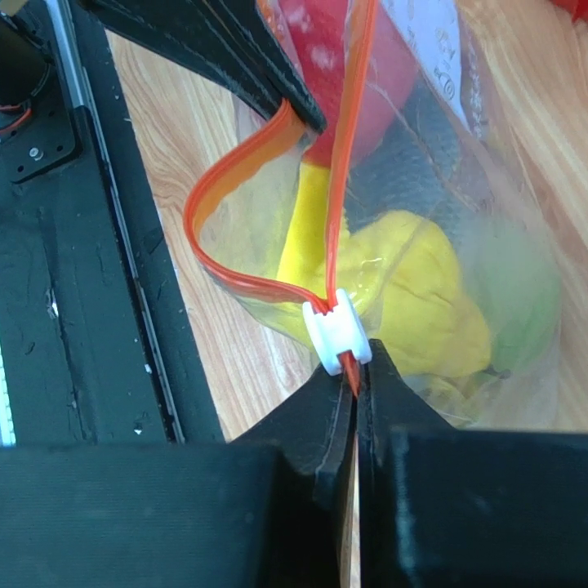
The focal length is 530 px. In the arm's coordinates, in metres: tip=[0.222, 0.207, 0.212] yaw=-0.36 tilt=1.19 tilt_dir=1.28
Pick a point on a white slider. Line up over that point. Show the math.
White slider: at (336, 333)
Where the gripper would land: (352, 352)
Error right in the picture ≈ 0.002 m
Error up in the picture ≈ -0.002 m
Picture right, in the arm's axes = (cos(yaw), sin(yaw)) = (cos(-0.36), sin(-0.36)) = (0.936, -0.352)
Picture up, in the arm's axes = (-sin(yaw), cos(yaw)) = (0.352, 0.936)
Move = error right × picture right + error up × picture up = 0.002 × (0.936, -0.352) + (-0.002) × (0.352, 0.936) = (0.001, -0.003) m
Target = tip + move = (0.222, 0.207) + (0.001, -0.003) = (0.223, 0.204) m
Length of the move = √(0.001² + (-0.003)²) = 0.003 m
Lined up before moving (within 0.02 m)? 0.003 < 0.02, so yes
